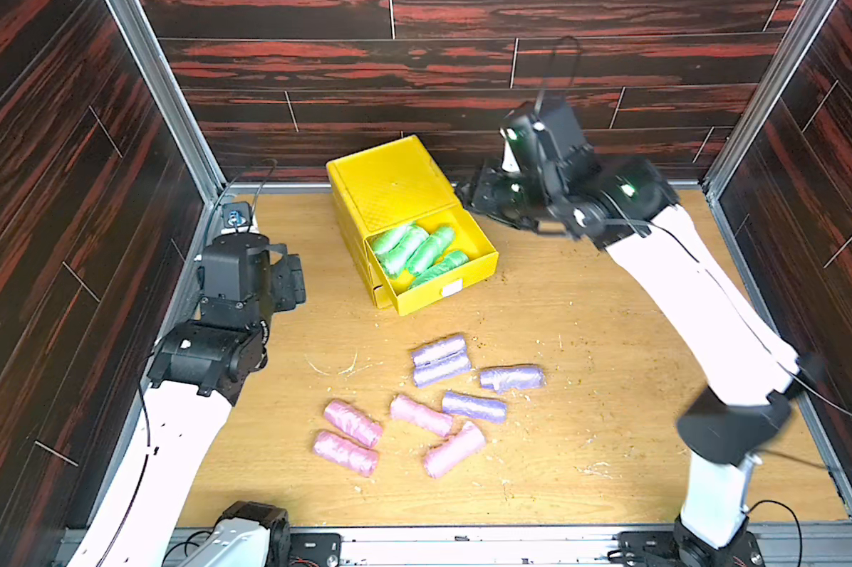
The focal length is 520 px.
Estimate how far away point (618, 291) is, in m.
1.06
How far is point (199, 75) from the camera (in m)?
1.02
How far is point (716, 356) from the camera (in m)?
0.49
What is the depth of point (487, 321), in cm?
100.8
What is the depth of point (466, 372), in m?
0.93
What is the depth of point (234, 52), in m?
1.00
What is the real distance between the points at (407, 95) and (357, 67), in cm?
11.7
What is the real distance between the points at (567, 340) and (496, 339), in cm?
13.5
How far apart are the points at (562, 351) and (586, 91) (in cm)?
51.7
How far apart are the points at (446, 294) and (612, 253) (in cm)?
40.4
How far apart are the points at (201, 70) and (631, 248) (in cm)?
88.9
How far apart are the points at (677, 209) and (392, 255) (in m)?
0.51
